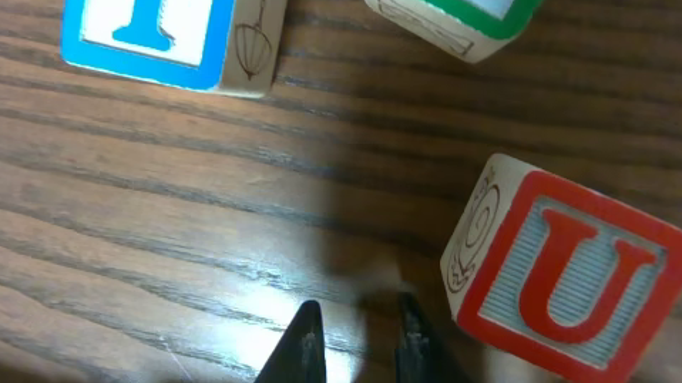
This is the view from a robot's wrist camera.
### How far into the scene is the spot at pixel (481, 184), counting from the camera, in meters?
I'd estimate 0.098 m.

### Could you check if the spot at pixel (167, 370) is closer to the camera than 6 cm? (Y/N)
N

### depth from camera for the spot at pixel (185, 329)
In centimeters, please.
Maybe 11.9 cm.

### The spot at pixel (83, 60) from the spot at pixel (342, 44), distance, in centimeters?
Close to 5.2 cm.

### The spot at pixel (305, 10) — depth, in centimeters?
Approximately 10.3 cm.

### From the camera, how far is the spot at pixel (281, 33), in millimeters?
About 103 mm.

